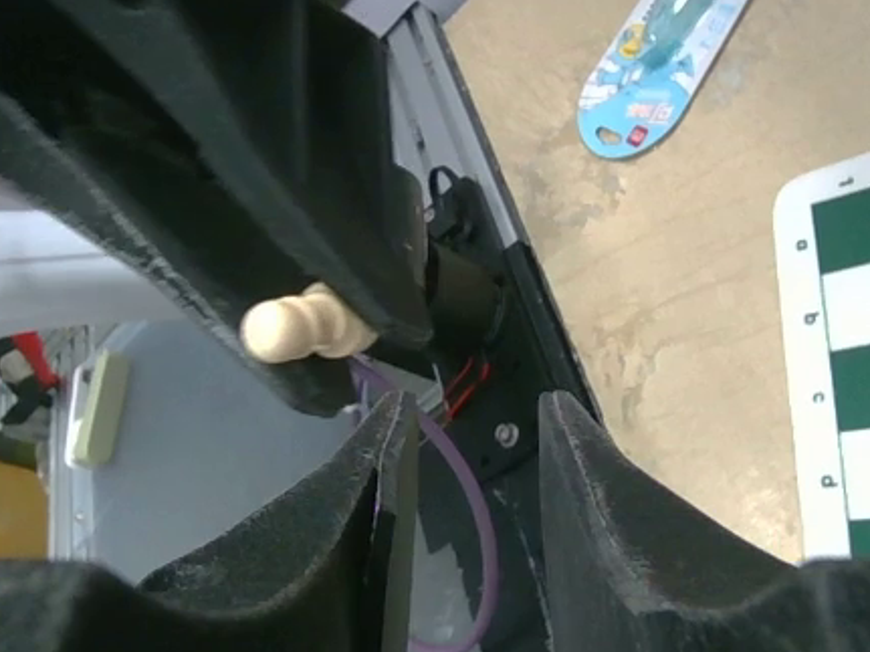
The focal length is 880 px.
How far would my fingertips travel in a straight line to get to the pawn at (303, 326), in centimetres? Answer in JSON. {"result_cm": 3.5}
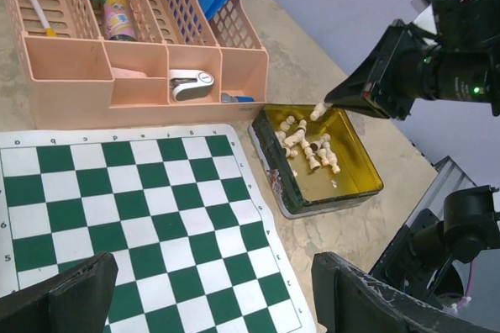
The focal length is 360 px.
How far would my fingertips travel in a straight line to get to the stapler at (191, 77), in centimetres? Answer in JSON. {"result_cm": 41.8}
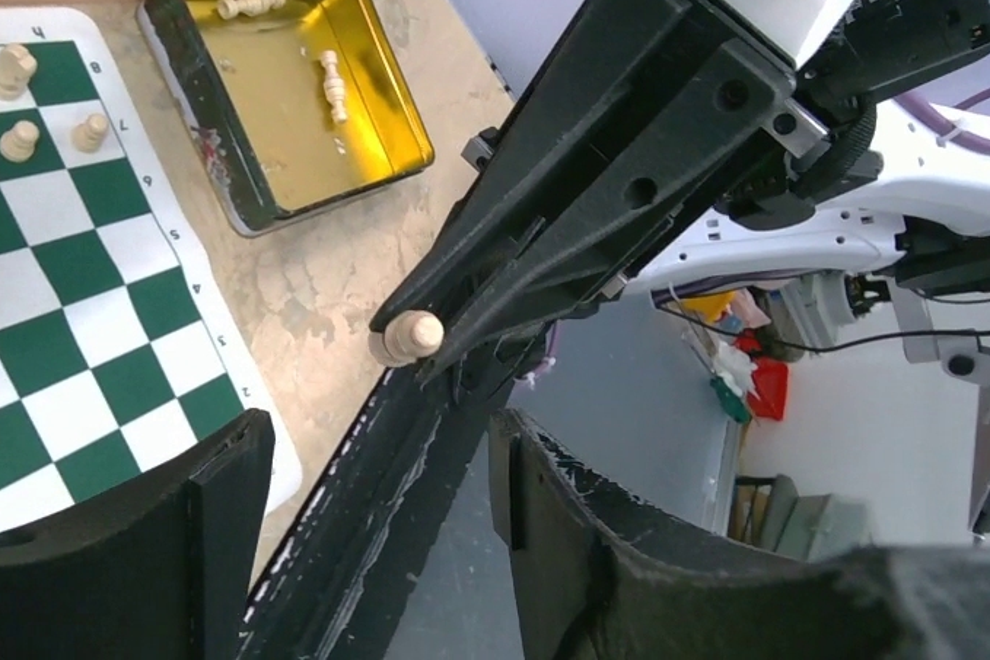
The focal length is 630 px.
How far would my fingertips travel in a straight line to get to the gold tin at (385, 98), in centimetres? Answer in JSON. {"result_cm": 42.3}
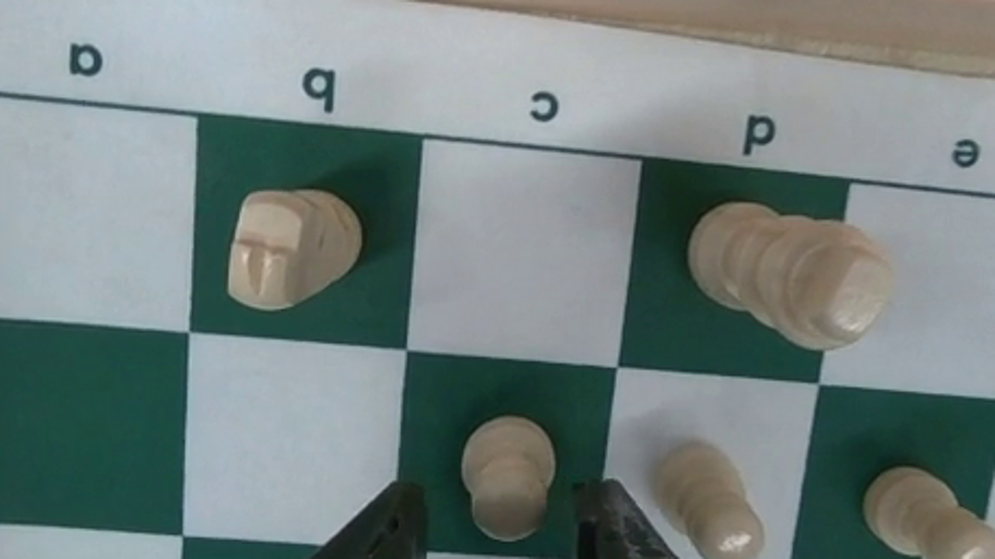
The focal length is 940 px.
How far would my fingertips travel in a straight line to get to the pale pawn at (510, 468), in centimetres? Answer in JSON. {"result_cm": 0.5}
